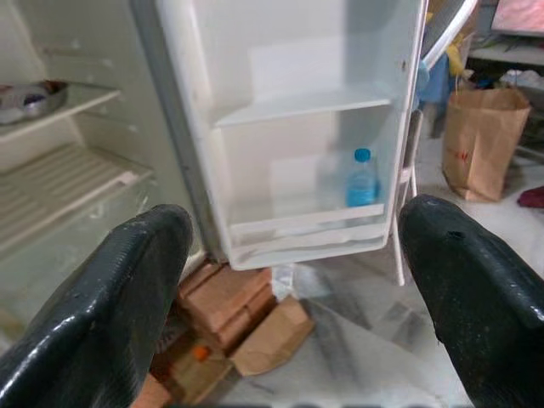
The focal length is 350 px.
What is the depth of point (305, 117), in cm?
65.7
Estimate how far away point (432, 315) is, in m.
0.085
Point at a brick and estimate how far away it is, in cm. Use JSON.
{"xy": [216, 301], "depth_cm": 84.0}
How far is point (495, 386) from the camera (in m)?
0.064
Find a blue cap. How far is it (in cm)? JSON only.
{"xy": [361, 153], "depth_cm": 66.1}
